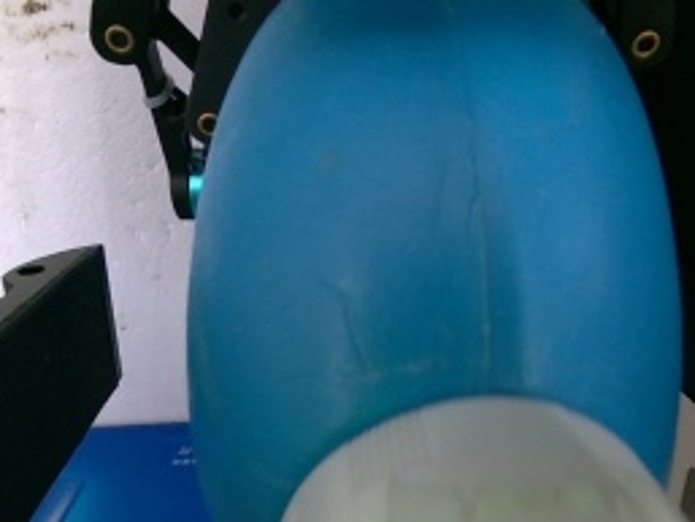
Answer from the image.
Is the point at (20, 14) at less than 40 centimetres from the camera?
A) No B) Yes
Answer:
B) Yes
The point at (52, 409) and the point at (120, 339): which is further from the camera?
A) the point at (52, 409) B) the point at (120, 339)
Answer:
B) the point at (120, 339)
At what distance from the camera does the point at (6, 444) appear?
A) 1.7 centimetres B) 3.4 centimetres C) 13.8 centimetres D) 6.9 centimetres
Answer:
D) 6.9 centimetres
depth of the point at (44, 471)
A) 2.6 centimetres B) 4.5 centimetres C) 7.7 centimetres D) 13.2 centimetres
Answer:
C) 7.7 centimetres
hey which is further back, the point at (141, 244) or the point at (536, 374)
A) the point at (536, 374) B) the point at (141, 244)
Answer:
B) the point at (141, 244)
